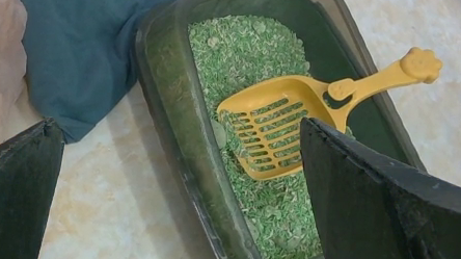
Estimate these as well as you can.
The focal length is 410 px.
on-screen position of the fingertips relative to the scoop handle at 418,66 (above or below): below
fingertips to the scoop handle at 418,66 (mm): 370
